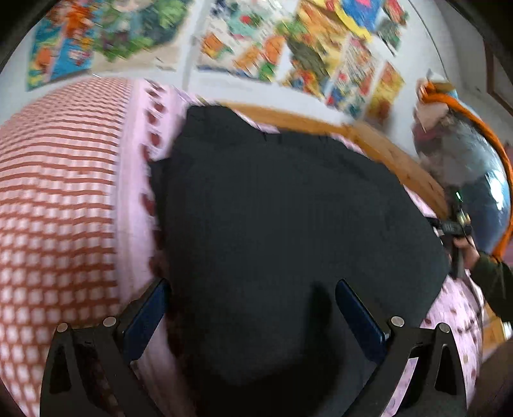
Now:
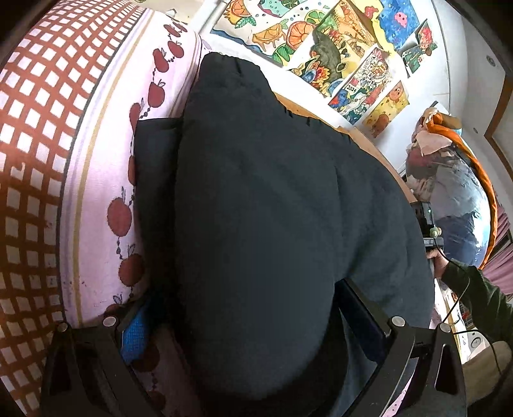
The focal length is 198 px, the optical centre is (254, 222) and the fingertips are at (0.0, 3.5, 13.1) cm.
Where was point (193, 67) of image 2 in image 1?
[177, 117]
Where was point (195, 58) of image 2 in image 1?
[177, 110]
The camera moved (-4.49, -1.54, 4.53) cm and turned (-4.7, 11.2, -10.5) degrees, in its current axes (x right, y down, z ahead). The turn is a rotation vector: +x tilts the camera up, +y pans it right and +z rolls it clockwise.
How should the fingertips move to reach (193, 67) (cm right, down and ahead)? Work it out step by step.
In image 1: (177, 117)
Lens distortion: too large to triangulate
Depth ≈ 11.3 cm
Right of the camera ≈ -4.7 cm
Down from the camera ≈ -12.1 cm
Offset = (right, down, depth) − fingertips = (-4.7, -12.1, 11.3) − (0.0, 3.5, 13.1) = (-4.7, -15.6, -1.8) cm
Between the fingers? no
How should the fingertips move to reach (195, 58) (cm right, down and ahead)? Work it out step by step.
In image 1: (177, 110)
Lens distortion: too large to triangulate
Depth ≈ 11.3 cm
Right of the camera ≈ -4.7 cm
Down from the camera ≈ -13.3 cm
Offset = (right, down, depth) − fingertips = (-4.7, -13.3, 11.3) − (0.0, 3.5, 13.1) = (-4.7, -16.8, -1.8) cm
Between the fingers? no
